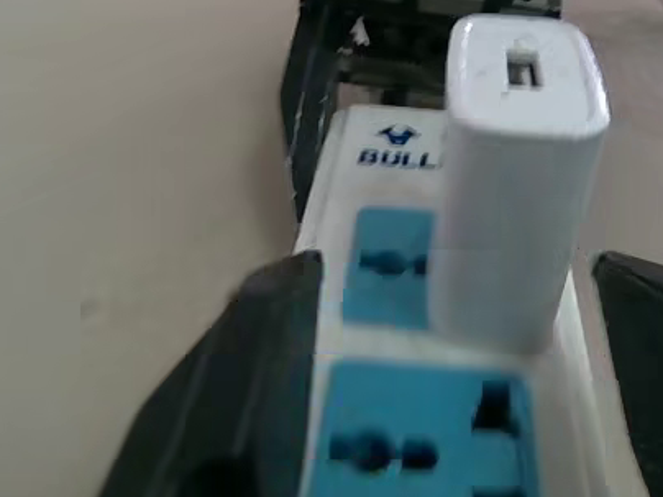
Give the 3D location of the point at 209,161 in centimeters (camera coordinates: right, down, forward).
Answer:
(-4.2, -3.0, 22.6)

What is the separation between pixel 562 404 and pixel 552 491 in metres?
0.016

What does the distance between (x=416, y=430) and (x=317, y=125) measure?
3.77 inches

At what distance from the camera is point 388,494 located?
0.328 feet

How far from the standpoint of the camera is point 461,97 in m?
0.097

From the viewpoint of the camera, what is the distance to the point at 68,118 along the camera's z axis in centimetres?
24.4

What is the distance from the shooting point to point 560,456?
0.101 m

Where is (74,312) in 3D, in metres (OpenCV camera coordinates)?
(-0.068, 0.017, 0.179)

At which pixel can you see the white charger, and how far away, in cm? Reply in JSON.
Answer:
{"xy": [516, 174], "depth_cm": 9.4}

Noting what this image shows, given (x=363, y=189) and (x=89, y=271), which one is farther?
(x=89, y=271)

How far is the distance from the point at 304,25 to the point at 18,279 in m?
0.109

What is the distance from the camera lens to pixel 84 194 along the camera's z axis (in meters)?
0.214

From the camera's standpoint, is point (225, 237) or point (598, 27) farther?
point (598, 27)

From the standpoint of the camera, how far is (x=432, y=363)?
0.381 ft

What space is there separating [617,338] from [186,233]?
5.38 inches

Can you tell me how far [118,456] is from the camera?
0.070 m

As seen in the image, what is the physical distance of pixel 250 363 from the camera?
0.074 m

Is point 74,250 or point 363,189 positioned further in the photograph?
point 74,250
